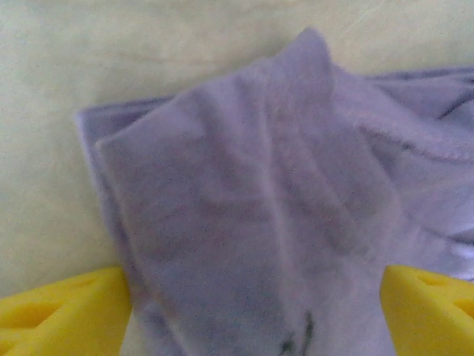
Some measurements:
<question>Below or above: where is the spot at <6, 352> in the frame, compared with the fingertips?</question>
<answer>below</answer>
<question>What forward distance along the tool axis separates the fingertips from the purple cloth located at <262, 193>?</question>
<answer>approx. 0.8 centimeters</answer>
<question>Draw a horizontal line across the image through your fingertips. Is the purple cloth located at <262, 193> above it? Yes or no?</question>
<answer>yes</answer>
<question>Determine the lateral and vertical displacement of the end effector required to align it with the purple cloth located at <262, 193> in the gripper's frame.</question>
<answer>right by 0.2 centimeters, up by 2.5 centimeters</answer>
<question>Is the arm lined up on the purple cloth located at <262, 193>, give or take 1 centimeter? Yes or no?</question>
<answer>no</answer>
